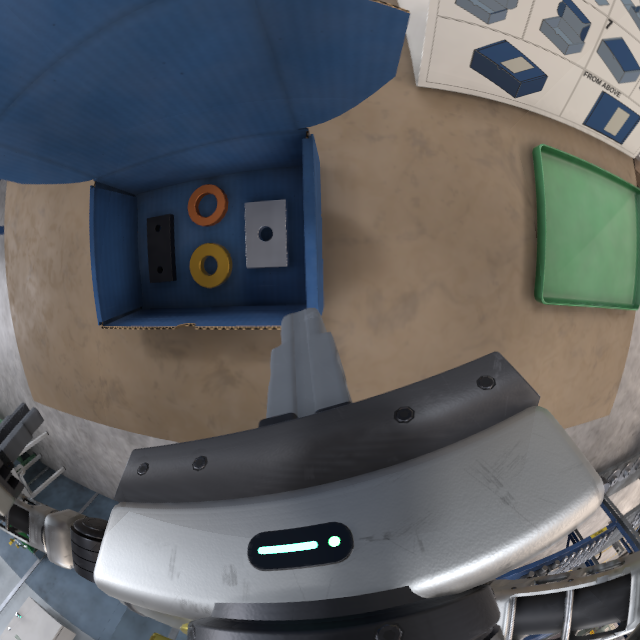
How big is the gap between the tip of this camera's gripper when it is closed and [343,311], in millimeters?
156

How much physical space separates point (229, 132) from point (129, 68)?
0.345ft

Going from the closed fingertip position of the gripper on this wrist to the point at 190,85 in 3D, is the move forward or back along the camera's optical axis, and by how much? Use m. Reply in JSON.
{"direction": "back", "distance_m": 0.036}

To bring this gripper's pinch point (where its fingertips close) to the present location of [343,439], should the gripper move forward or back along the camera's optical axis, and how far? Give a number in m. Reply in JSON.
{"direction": "back", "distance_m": 0.096}

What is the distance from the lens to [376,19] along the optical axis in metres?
0.076

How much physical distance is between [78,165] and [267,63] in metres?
0.207

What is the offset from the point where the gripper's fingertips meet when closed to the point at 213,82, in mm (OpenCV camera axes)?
(-56, -146, -33)

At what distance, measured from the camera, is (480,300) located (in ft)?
0.949

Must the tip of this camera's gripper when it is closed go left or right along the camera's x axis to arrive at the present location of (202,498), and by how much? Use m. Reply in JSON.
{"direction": "left", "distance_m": 0.018}

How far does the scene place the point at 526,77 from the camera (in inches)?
6.96

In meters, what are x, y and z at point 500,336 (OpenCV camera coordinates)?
(0.220, 0.020, 0.297)

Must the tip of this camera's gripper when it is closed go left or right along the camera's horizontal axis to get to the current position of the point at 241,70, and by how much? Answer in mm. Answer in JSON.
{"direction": "left", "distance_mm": 36}

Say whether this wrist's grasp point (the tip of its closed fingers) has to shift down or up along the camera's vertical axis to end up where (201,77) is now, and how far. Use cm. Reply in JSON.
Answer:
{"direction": "up", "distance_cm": 14.5}

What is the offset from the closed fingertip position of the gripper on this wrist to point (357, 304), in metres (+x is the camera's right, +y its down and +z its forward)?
(0.049, -0.020, 0.149)

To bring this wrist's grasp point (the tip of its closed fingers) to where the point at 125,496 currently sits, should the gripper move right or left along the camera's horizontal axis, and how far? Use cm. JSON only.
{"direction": "left", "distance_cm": 4.4}

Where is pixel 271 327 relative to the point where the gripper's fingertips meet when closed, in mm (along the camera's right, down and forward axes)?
(-32, 3, 79)

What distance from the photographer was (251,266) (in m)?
0.287

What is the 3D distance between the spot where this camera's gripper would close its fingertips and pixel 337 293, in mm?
154

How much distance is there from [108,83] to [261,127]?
0.400 ft

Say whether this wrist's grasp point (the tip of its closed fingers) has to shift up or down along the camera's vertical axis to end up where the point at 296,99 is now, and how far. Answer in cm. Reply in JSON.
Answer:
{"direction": "up", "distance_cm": 15.1}
